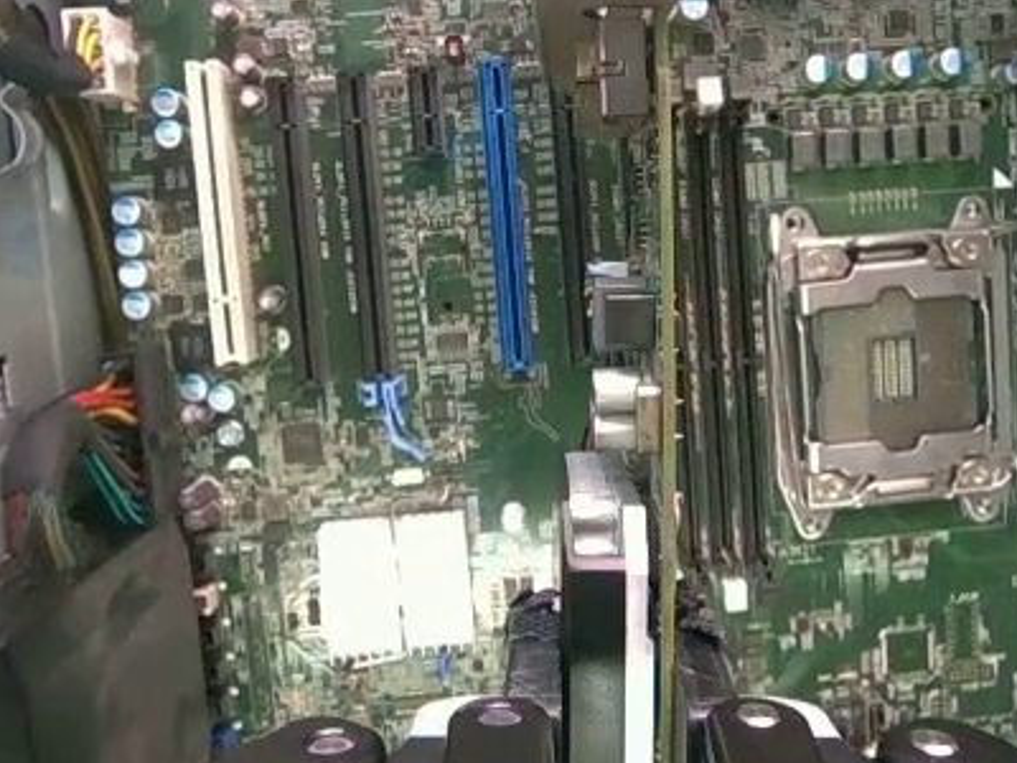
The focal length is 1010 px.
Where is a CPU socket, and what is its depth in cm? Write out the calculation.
Position in the image: (886, 357)
Opposite edges: (881, 236), (900, 505)
Apparent size = √((900 - 881)² + (505 - 236)²) = 270 px
True size ≈ 8.4 cm
Depth = focal length · true size / apparent size = 1010 · 8.4 / 270 = 31.4 cm
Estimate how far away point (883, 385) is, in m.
0.310
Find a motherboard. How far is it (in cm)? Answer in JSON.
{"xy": [441, 395], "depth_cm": 30.3}
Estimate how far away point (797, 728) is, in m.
0.105
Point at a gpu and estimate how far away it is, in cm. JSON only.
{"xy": [614, 588], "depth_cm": 13.0}
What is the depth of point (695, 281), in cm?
30.3
